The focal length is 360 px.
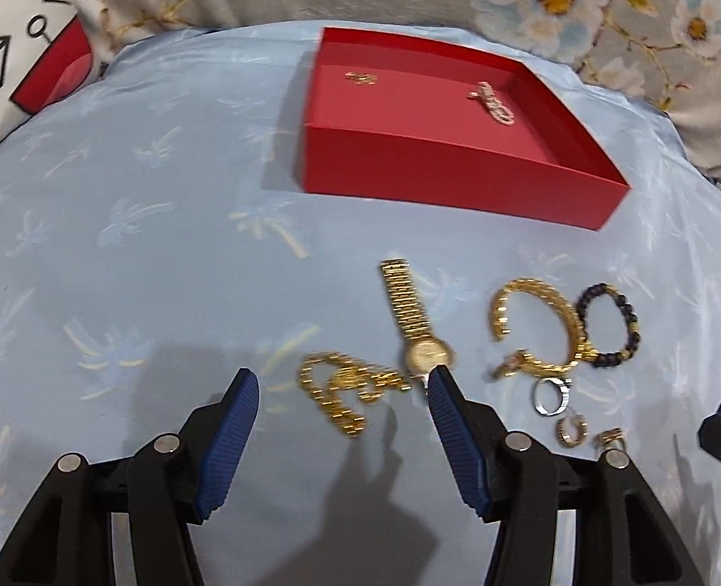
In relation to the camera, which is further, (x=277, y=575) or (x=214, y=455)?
(x=277, y=575)

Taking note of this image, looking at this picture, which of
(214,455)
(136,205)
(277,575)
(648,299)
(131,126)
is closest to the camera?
(214,455)

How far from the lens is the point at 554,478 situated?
6.2 cm

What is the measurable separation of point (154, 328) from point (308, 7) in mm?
474

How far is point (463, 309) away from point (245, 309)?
0.355 ft

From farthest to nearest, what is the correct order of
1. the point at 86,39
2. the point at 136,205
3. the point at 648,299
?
the point at 86,39, the point at 648,299, the point at 136,205

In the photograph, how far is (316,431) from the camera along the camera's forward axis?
13.2 cm

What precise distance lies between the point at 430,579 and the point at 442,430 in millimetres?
67

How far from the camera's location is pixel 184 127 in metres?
0.247

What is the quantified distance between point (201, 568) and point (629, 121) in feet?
2.149

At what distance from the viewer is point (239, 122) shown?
0.259 m

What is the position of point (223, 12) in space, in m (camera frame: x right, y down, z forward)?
(-0.187, -0.394, 0.360)

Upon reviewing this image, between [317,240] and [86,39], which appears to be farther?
[86,39]

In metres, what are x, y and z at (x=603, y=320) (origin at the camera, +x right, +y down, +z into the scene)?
(0.156, 0.019, 0.190)

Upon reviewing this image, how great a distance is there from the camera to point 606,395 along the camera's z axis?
0.158 meters

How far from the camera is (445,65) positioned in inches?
13.61

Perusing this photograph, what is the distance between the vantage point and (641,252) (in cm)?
24.1

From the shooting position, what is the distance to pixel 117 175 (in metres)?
0.203

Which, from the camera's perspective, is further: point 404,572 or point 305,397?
point 305,397

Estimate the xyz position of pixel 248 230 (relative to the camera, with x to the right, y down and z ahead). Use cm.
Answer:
(-6.2, -3.4, 18.9)

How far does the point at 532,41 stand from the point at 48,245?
645 millimetres

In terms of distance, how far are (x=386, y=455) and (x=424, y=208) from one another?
0.498ft

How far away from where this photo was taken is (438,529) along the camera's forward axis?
114mm
